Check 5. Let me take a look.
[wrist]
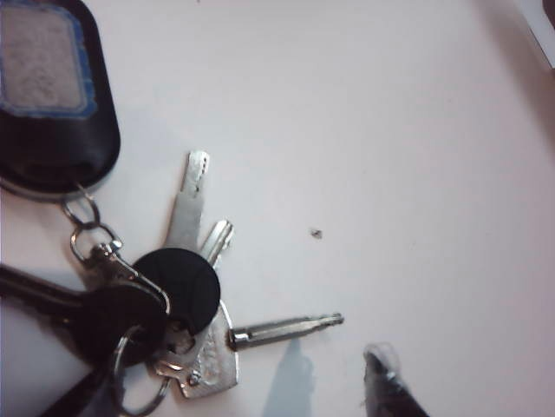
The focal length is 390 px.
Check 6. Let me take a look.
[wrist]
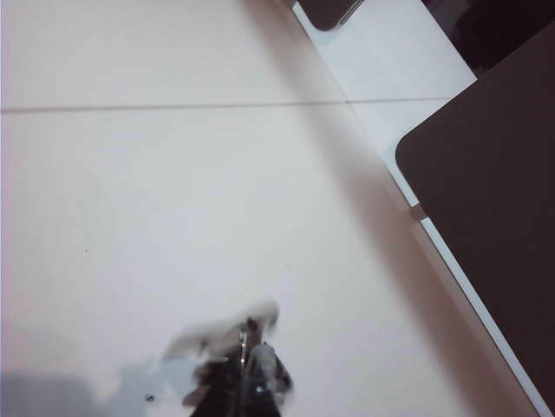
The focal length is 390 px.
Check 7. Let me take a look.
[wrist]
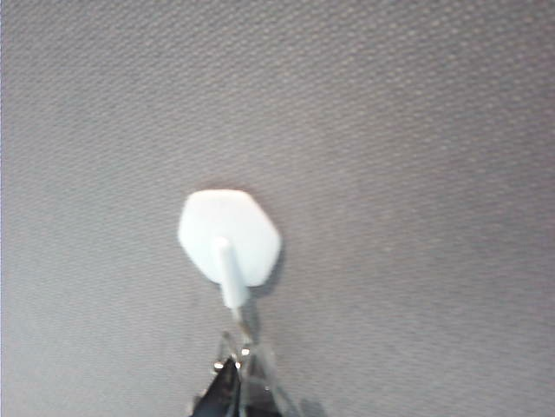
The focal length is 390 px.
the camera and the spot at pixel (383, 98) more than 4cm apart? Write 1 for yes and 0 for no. 1
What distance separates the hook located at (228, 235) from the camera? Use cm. About 10.8cm from the camera.
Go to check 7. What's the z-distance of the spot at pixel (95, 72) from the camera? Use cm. That's 10.3cm.
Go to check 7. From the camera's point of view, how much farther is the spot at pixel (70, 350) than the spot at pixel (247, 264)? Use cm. The spot at pixel (70, 350) is farther by 6.0cm.
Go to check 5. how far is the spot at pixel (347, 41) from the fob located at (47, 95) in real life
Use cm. Looks like 15.8cm.
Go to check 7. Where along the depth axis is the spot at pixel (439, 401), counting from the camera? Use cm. 10.9cm.
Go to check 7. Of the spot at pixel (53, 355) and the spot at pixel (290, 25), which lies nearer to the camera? The spot at pixel (290, 25).
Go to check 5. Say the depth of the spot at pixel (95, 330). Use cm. The depth is 9.7cm.
